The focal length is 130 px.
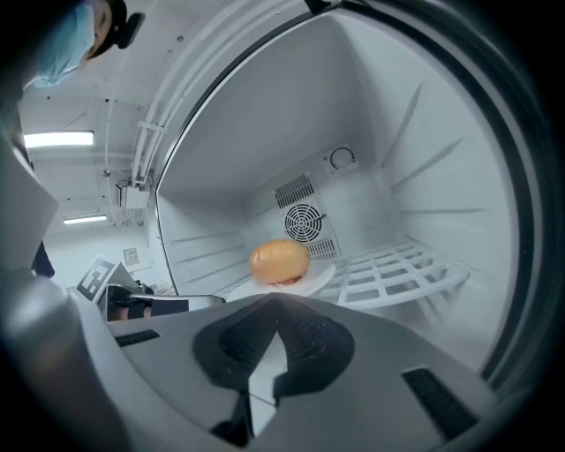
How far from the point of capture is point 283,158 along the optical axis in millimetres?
253

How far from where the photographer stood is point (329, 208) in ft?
0.82

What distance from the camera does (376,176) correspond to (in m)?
0.20

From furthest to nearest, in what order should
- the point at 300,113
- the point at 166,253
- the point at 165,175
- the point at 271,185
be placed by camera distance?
the point at 271,185
the point at 166,253
the point at 165,175
the point at 300,113

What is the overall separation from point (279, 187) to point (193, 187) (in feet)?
0.61

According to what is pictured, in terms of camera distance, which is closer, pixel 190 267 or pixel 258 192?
pixel 190 267

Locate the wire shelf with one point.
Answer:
[399,266]

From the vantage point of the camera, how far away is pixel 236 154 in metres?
0.20

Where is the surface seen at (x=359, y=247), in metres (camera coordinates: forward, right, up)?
(0.228, 0.150, -0.037)

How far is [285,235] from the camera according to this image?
1.004 feet

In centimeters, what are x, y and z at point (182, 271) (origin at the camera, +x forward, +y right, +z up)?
(20.9, -18.0, -8.1)

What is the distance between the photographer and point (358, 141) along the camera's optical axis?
20.1 centimetres

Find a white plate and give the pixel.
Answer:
(315,279)

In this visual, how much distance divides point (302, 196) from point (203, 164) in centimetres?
19.8

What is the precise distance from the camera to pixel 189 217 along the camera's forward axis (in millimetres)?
251

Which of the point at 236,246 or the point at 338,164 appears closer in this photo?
the point at 338,164

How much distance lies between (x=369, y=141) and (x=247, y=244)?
0.35 meters

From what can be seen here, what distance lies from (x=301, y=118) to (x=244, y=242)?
305 mm

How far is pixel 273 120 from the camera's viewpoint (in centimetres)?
15.4
